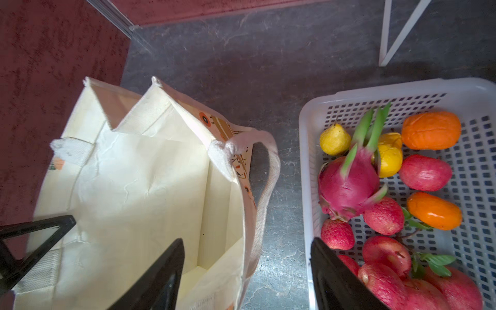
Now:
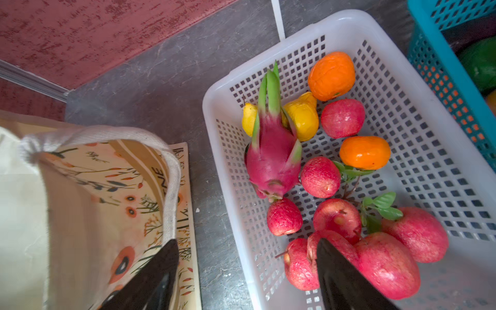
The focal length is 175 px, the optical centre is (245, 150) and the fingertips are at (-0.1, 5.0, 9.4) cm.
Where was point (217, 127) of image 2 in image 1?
[308, 139]
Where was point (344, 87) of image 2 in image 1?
[441, 147]
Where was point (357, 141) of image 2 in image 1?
[435, 202]
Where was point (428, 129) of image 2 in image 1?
out of view
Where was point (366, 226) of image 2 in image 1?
[415, 272]
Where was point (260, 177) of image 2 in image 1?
[337, 200]
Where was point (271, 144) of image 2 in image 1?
[359, 177]
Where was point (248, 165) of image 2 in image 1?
[324, 182]
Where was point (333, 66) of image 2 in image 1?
[442, 127]
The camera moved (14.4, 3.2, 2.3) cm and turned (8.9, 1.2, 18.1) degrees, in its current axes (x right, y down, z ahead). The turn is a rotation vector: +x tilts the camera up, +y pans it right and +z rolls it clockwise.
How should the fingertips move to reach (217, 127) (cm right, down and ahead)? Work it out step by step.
Match in image 1: (308, 139)
Lens distortion: small
Without the rotation = (308, 139) rotated by (-8.9, -1.2, -18.1) degrees = (301, 148)
Disparity in x = 301 − 217 = 84 px
Pixels from centre = 301 − 245 = 56 px
Depth = (focal length × move right − pixels from centre × move ahead) / disparity = (175 × 14.4 − 56 × 2.3) / 84 = (2520 − 128.8) / 84 = 2391.2 / 84 = 28.5 cm
Right of the camera ≈ -4.5 cm
Down from the camera ≈ -3.5 cm
From the fingertips = (right, down, depth) − fingertips = (-4.5, -3.5, 28.5) − (-0.1, 5.0, 9.4) = (-4.4, -8.5, 19.1) cm
If I closed now, would that point be between the fingertips? no
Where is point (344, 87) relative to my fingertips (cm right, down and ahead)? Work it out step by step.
Match in image 1: (441, 147)
Lens distortion: small
Without the rotation = (441, 147) rotated by (-8.9, -1.2, -18.1) degrees = (424, 115)
Disparity in x = 424 − 344 = 80 px
Pixels from centre = 424 − 245 = 179 px
Depth = (focal length × move right − pixels from centre × move ahead) / disparity = (175 × 14.4 − 179 × 2.3) / 80 = (2520 − 411.7) / 80 = 2108.3 / 80 = 26.4 cm
Right of the camera ≈ 15.0 cm
Down from the camera ≈ -9.0 cm
From the fingertips = (right, down, depth) − fingertips = (15.0, -9.0, 26.4) − (-0.1, 5.0, 9.4) = (15.1, -14.0, 17.0) cm
If I closed now, would that point be between the fingertips? no
